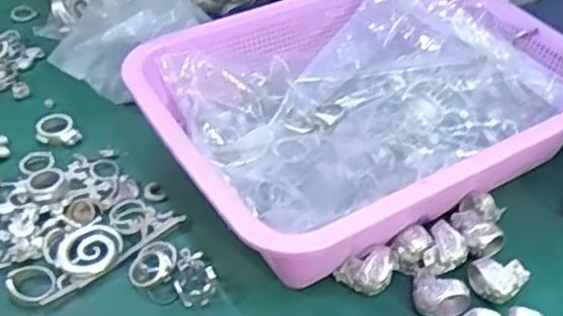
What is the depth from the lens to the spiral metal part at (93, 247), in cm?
43.3
